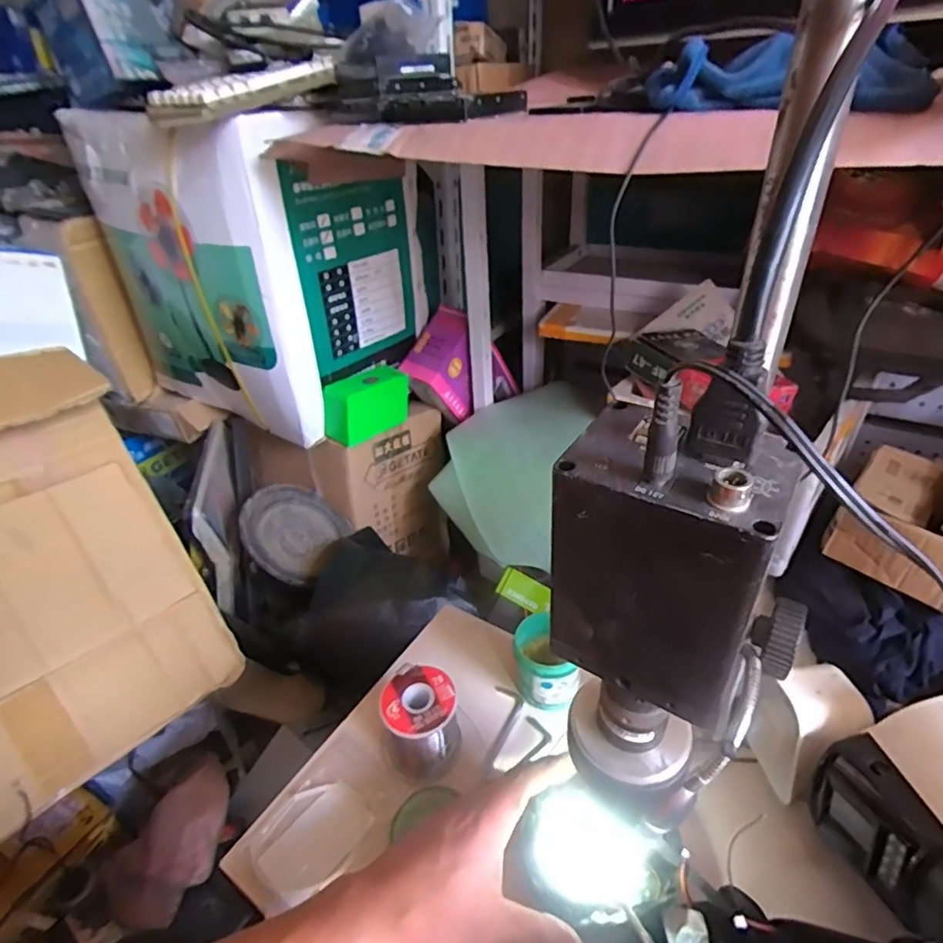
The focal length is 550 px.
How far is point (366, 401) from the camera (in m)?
0.982
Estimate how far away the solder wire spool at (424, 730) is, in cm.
47.0
